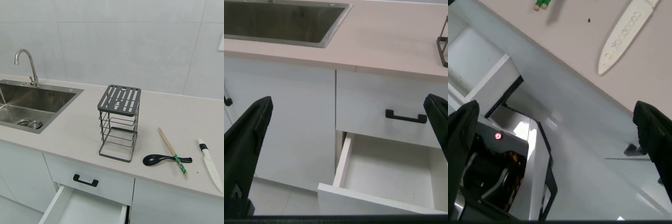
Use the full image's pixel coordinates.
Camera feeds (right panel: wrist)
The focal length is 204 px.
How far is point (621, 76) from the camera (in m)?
0.242
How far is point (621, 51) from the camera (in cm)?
24.1
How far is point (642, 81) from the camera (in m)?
0.239
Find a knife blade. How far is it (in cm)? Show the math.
Location: (625, 34)
Edges: (614, 27), (632, 39)
Size in pixels = √((632 − 614)² + (39 − 27)²) = 22 px
Actual size ≈ 2.7 cm
Depth = focal length × actual size ÷ size in pixels = 204 × 2.7 ÷ 22 = 25.0 cm
